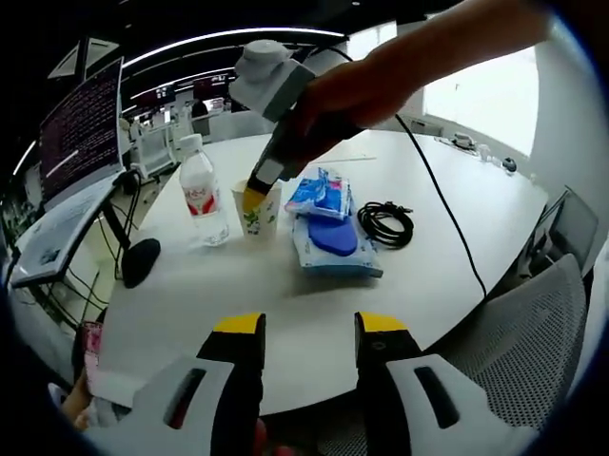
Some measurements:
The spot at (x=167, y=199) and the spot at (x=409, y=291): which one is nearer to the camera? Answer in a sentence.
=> Pretty sure it's the spot at (x=409, y=291).
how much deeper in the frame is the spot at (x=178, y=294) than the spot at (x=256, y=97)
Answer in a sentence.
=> That's about 70 mm.
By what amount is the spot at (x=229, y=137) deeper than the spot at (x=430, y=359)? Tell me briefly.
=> 988 mm behind.
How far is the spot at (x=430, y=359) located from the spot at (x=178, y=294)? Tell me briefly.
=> 285 mm or so.
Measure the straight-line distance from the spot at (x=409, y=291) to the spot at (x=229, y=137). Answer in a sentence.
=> The distance is about 1188 mm.
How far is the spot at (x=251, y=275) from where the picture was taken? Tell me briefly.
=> Roughly 257 mm.
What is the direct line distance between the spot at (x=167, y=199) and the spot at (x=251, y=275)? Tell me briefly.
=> About 385 mm apart.
